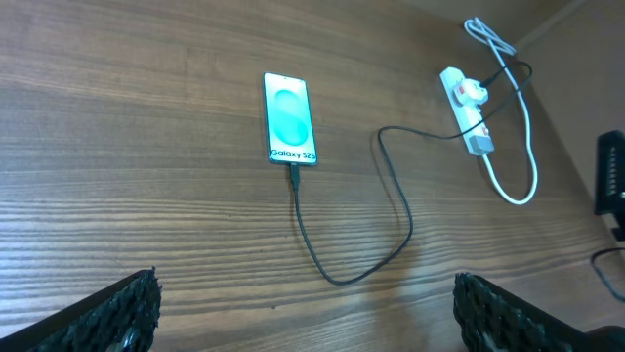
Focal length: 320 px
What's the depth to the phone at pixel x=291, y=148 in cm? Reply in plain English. I'd estimate 42.9 cm.
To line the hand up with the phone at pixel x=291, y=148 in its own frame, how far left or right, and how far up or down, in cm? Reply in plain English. The gripper should go 2.9 cm to the left and 8.1 cm down.
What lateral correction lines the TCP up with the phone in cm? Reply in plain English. From here, 2.9 cm to the left.
